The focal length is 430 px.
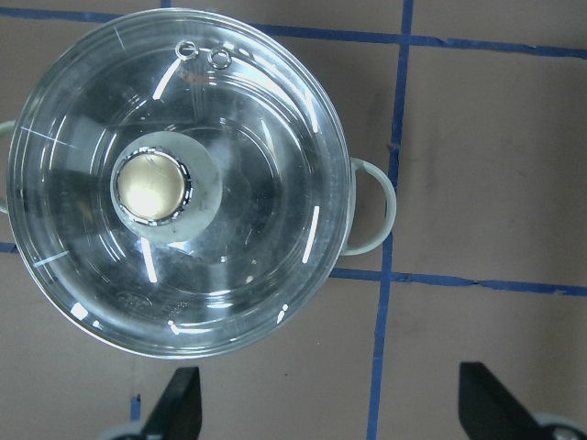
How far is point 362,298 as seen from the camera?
43.3cm

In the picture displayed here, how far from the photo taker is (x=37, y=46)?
428 millimetres

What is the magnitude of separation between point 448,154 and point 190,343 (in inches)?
11.80

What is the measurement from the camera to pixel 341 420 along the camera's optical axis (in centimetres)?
43.8

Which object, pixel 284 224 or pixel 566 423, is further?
pixel 566 423

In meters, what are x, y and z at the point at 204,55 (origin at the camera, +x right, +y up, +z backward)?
(-0.067, 0.122, -0.315)

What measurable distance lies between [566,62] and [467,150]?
0.429ft

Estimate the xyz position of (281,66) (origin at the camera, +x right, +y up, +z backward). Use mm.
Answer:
(-10, 108, -300)

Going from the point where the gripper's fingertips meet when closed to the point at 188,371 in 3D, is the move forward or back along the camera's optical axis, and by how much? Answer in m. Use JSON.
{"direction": "back", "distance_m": 0.020}

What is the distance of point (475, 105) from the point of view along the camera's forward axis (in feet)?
1.39

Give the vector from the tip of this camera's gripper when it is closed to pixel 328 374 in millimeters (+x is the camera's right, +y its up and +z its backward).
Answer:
(22, -100, -276)

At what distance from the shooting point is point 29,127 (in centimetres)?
29.8

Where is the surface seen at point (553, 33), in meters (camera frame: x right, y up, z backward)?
(0.256, 0.185, -0.420)

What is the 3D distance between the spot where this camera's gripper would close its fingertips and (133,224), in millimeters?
155

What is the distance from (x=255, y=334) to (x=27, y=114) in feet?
0.73

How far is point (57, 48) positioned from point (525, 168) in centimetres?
48.5

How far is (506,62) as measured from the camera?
0.42 m

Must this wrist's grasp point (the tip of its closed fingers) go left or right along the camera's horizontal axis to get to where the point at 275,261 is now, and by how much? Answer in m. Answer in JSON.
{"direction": "left", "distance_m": 0.029}

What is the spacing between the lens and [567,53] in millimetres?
420

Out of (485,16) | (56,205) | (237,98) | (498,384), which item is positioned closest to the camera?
(498,384)

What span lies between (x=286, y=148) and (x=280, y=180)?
0.093 feet

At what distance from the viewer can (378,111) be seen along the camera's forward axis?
0.42 m

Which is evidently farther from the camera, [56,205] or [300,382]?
[300,382]

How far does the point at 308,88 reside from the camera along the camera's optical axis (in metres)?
0.30

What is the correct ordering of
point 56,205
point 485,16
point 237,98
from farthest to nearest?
point 485,16 → point 237,98 → point 56,205

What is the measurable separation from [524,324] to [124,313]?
1.244 ft
